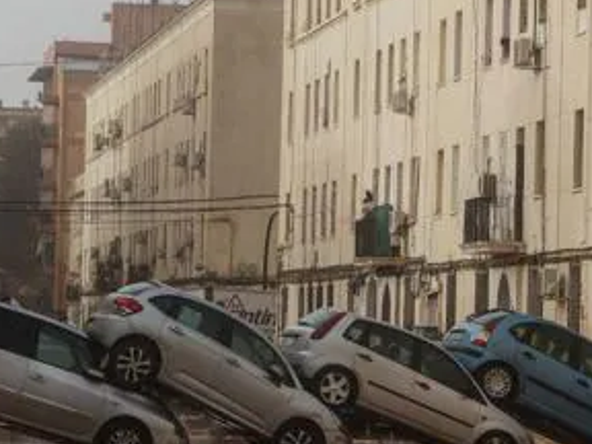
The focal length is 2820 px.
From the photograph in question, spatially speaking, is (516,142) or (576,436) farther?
(516,142)

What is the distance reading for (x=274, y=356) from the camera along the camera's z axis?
36.2m

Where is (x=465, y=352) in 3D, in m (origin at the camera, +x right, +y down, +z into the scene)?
(2.43, 1.87, 40.51)

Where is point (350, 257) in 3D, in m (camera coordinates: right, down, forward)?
(1.53, 1.01, 79.53)

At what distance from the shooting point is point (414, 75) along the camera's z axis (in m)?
72.6

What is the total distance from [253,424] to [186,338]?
149 cm

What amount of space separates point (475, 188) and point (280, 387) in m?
28.8

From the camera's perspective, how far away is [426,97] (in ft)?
233

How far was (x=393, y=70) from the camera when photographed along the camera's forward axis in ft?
248

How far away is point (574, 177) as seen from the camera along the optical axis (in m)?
56.8

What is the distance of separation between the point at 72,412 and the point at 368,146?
43.6 m

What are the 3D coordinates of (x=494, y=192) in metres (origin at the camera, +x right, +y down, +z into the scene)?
(4.39, -0.66, 62.48)

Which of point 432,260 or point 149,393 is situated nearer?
point 149,393

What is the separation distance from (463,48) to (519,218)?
7.47 m

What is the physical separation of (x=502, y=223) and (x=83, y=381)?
27.7m

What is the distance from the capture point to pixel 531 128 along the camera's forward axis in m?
60.2

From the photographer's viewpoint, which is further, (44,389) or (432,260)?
(432,260)

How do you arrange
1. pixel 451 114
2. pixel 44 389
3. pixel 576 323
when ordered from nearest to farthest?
pixel 44 389, pixel 576 323, pixel 451 114

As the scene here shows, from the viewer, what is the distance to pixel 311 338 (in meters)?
38.3

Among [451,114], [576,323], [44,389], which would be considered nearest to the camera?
[44,389]

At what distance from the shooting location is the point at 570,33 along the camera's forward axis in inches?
2249

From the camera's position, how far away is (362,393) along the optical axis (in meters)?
37.6

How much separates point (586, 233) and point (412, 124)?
17.8 m
